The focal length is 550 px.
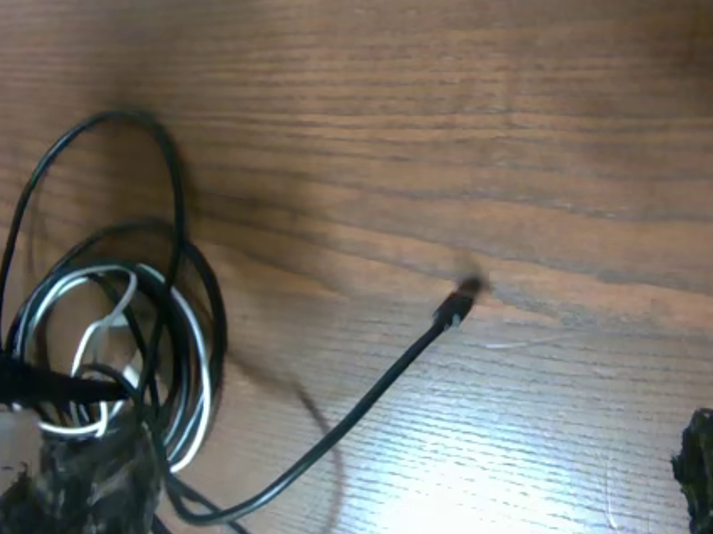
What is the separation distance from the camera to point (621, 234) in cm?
21.6

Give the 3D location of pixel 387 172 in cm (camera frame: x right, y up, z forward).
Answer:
(1.6, 4.5, 26.2)

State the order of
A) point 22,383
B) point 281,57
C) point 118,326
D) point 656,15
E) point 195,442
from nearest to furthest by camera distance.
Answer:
point 656,15 < point 22,383 < point 281,57 < point 195,442 < point 118,326

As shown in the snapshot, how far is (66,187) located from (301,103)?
17.5 centimetres

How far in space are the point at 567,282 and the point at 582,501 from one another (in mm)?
94

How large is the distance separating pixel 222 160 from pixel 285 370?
119 mm

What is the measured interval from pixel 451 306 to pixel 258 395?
11.9 cm

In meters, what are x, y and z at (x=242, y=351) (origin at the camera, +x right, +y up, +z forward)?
(-0.060, -0.046, 0.300)

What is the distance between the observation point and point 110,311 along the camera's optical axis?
0.342 m

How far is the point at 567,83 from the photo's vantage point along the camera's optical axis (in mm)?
225

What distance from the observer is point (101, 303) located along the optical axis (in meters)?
0.346

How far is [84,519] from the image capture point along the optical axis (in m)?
0.075

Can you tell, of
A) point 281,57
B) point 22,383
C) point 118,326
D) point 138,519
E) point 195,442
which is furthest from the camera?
point 118,326

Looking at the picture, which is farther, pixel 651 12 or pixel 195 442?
pixel 195 442

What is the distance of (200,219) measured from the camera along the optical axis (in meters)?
0.312

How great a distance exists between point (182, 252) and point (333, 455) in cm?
14.1

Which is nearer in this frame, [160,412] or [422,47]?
[422,47]

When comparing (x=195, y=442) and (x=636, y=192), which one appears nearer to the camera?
(x=636, y=192)

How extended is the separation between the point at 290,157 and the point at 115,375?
0.161 metres

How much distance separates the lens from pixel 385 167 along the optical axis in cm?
26.3

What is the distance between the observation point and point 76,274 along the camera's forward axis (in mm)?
345

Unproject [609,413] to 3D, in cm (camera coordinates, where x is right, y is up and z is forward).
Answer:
(10.6, -6.1, 21.8)

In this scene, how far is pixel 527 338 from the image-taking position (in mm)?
233
